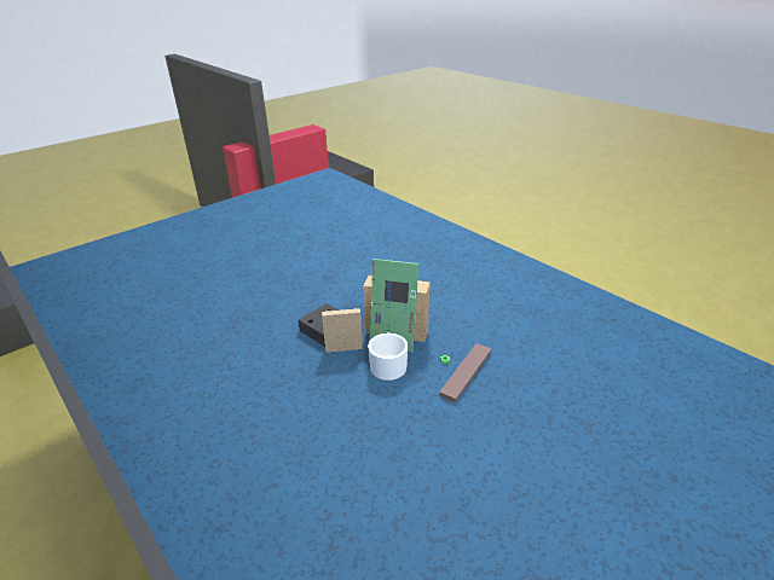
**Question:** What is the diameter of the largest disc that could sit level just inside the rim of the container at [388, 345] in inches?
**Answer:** 2.6

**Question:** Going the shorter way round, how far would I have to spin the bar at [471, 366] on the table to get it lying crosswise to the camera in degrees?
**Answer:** 58

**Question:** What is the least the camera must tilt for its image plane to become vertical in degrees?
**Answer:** 34

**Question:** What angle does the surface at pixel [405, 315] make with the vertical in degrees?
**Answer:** 15

